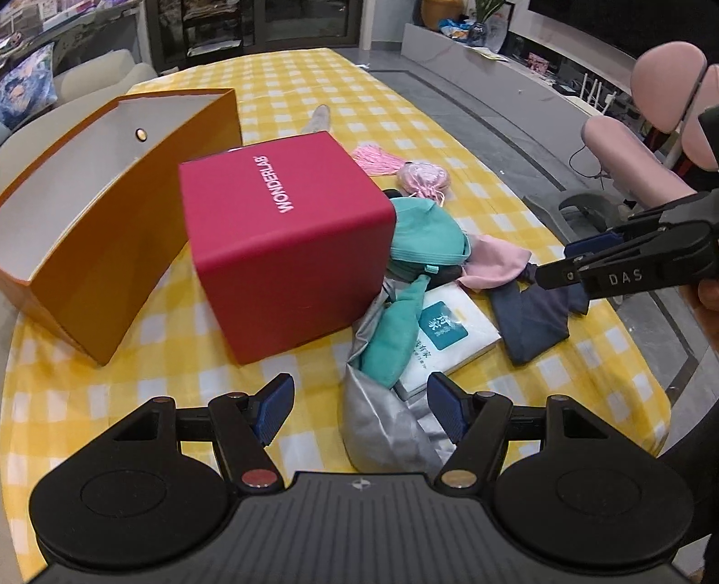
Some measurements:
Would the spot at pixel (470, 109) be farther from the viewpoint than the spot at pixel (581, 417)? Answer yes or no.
Yes.
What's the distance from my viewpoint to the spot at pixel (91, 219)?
186 millimeters.
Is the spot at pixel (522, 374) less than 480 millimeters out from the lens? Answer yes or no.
Yes.
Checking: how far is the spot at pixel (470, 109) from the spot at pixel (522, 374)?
1795 millimeters.
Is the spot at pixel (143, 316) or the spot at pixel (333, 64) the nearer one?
The spot at pixel (143, 316).
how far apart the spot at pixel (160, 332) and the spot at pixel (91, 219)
116 millimeters.
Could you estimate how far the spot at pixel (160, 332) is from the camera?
258 millimeters.
